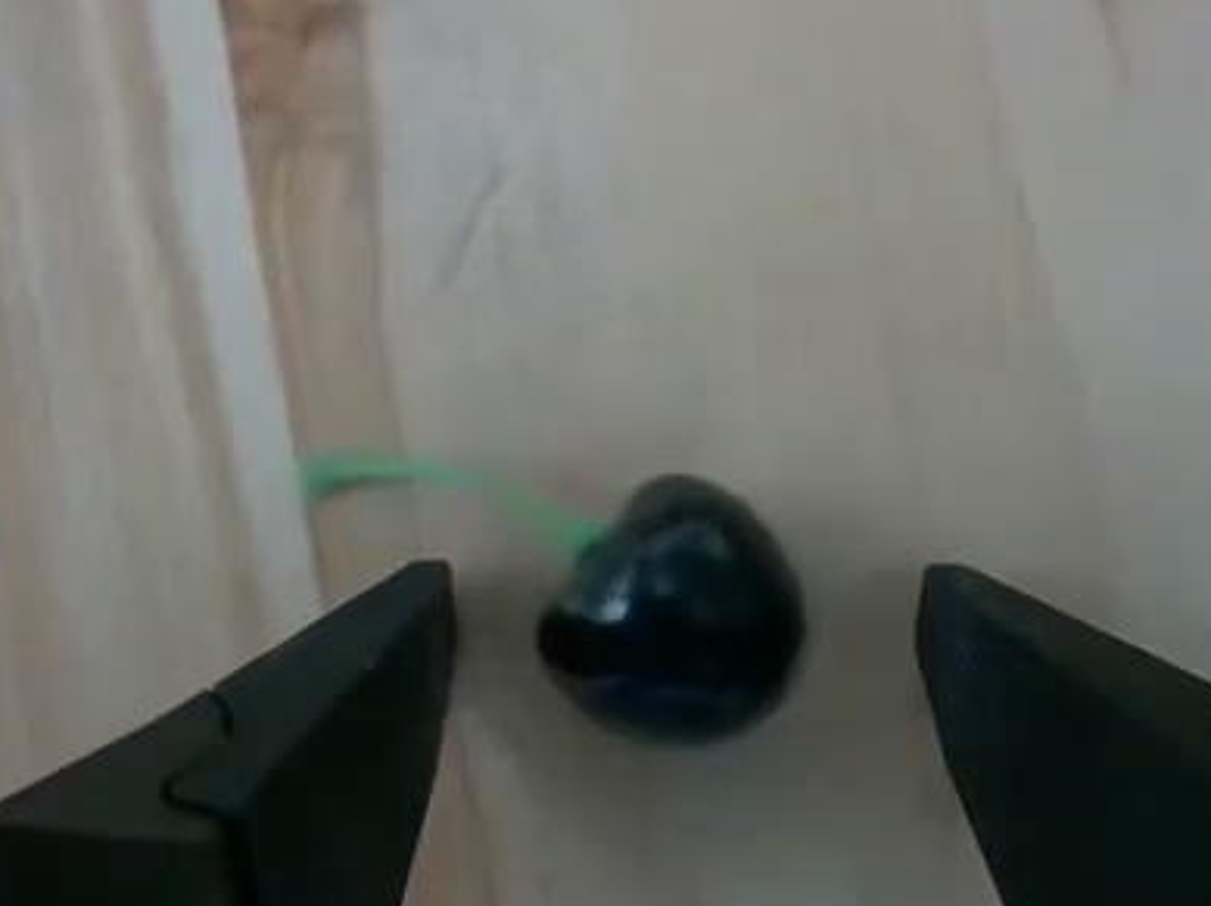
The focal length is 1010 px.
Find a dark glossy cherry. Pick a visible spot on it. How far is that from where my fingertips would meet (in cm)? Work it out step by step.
Where the fingertips would meet: at (708, 618), depth ≈ 11.0 cm
Dark glossy cherry: at (673, 624), depth ≈ 9.8 cm
Forward = object depth - fingertip depth = 9.8 - 11.0 = -1.2 cm
Right of the fingertips ≈ -0.4 cm
Down from the fingertips ≈ -0.1 cm
Distance = sqrt(forward^2 + right^2 + down^2) = sqrt((-1.2)^2 + (-0.4)^2 + (-0.1)^2) = 1.3 cm
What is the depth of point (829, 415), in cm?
11.8
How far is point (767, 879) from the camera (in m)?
0.114
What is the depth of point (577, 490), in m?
0.116
